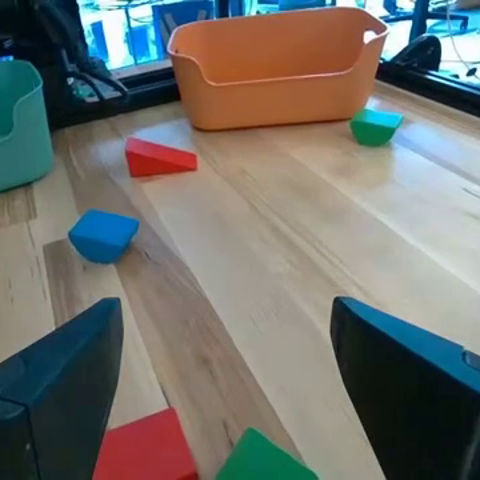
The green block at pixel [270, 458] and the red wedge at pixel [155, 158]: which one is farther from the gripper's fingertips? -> The red wedge
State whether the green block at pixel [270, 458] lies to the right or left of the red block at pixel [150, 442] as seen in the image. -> Right
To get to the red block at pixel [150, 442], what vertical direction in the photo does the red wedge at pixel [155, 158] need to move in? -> Down
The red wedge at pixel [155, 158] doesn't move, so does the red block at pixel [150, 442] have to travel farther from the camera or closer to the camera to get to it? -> Farther
